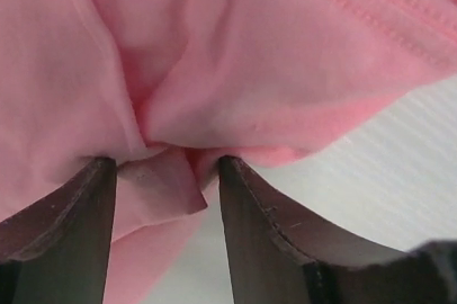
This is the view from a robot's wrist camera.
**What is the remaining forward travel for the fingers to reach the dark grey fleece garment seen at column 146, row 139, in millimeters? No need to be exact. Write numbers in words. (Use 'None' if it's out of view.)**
None

**Point to the tee. (Use 'None' if it's out of view.)**
column 8, row 10

